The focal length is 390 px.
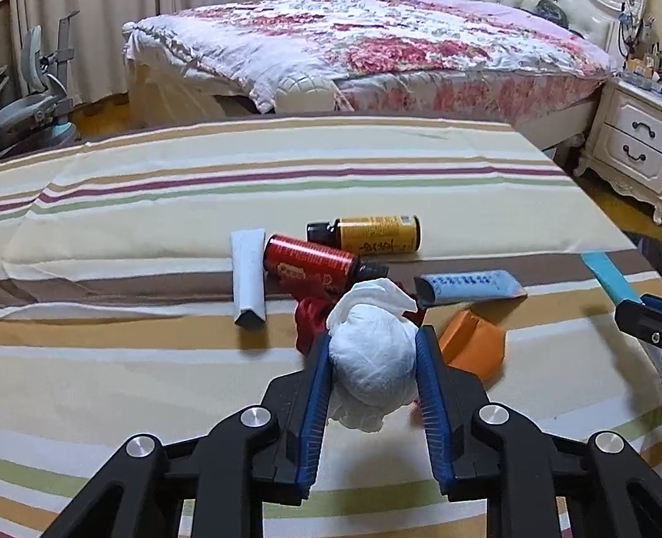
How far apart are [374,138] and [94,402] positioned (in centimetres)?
34.2

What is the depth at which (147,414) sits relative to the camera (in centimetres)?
16.7

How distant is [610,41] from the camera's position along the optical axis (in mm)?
1407

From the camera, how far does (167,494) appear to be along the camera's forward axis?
0.212 ft

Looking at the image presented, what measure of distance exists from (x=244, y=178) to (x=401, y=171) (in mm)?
139

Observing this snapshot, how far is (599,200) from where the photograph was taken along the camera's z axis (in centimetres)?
148.3

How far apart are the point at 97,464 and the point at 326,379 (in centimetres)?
13.6

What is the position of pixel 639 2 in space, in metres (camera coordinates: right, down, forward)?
(1.545, -1.363, 1.133)

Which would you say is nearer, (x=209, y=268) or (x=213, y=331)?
(x=213, y=331)

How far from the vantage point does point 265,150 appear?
1.186ft

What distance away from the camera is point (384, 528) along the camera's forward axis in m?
0.13

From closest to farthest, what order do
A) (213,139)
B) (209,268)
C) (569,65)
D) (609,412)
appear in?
(609,412), (209,268), (213,139), (569,65)

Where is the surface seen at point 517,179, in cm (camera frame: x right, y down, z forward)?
(17.5, -8.3, 32.7)

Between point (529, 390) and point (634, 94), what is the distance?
1826mm

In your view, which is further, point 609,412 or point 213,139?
point 213,139

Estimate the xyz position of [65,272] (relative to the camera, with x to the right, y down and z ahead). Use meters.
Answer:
(-0.195, 0.005, 0.234)

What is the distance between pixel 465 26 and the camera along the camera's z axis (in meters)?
1.23

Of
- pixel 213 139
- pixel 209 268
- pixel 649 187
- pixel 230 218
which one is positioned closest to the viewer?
pixel 209 268

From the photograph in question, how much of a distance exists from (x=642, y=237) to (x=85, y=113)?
10.095ft

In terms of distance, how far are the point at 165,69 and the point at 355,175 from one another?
3.365ft

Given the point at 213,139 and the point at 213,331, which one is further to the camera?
the point at 213,139

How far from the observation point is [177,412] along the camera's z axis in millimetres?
169

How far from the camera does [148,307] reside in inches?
8.52
